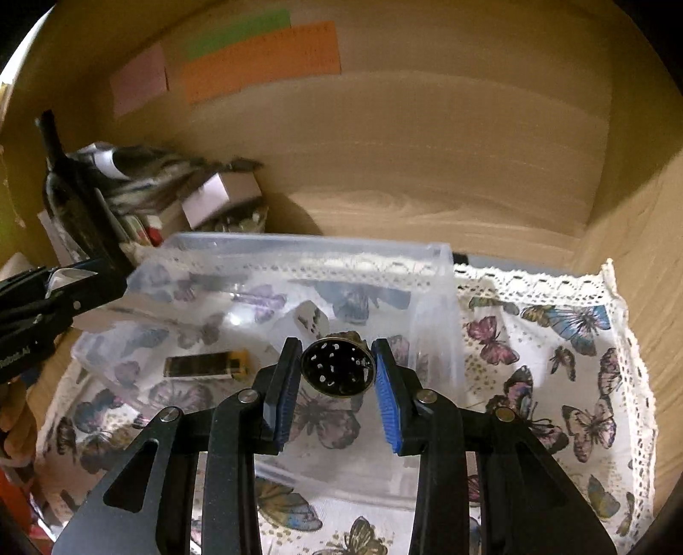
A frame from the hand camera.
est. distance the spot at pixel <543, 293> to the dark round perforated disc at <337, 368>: 0.239 meters.
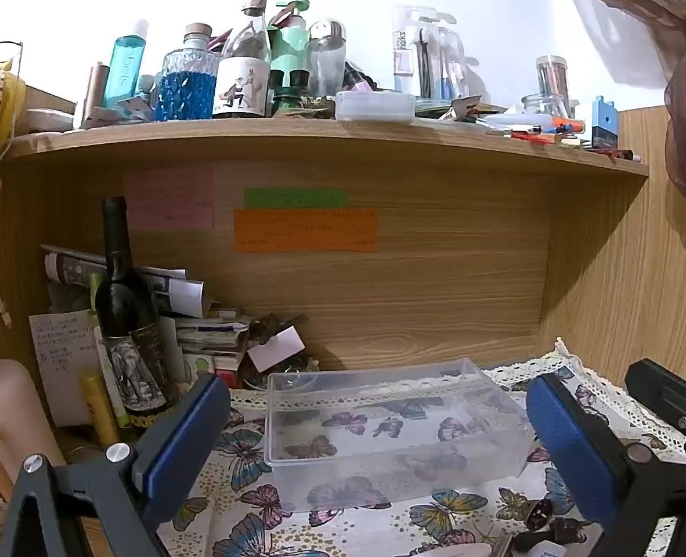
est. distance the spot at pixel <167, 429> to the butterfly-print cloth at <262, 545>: 0.254 meters.
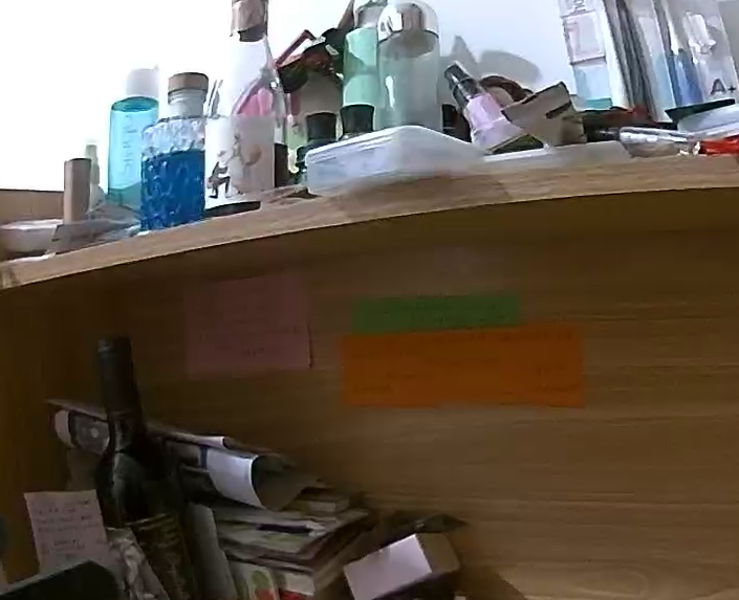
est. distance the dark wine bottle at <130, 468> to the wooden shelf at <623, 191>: 0.379 meters.
